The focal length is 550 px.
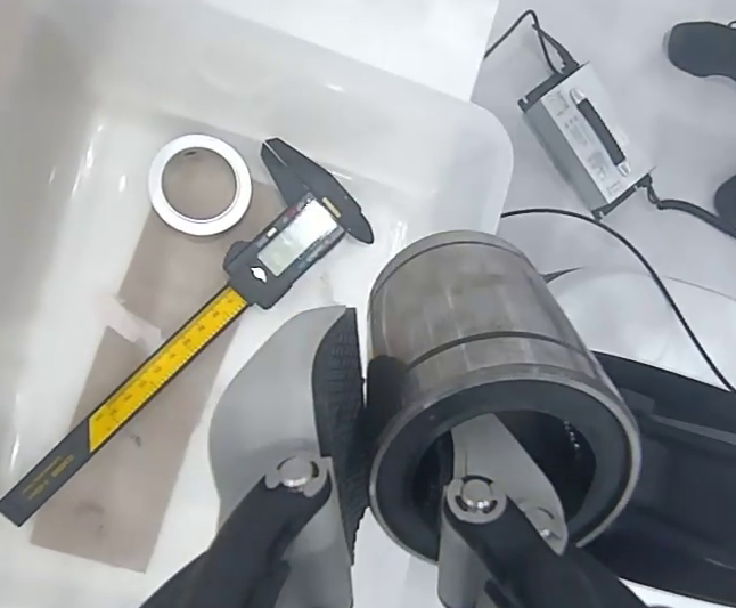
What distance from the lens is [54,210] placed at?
10.85 inches

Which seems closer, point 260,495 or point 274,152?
point 260,495

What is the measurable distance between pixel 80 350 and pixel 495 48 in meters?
1.053

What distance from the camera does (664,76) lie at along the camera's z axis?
1.159 metres

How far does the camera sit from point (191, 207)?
28.9cm

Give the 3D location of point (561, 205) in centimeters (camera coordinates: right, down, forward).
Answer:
(39.2, -19.8, 111.0)

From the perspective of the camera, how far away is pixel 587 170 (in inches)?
41.35

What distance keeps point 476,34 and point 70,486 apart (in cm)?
33.5

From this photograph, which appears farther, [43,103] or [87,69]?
[87,69]

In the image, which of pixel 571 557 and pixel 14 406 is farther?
pixel 14 406

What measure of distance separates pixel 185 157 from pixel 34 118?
0.072m

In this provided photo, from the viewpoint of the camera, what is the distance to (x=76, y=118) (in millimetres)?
271

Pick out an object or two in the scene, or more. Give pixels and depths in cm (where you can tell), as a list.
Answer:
- silver ring (203, 183)
- grey metal cylinder (491, 346): 10.9 cm

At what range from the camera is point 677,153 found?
115.6 centimetres

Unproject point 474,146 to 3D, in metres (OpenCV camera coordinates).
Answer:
(0.045, -0.066, 0.234)

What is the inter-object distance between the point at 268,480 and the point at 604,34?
4.257 feet

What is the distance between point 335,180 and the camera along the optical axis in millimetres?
299

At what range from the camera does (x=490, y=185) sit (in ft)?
0.739
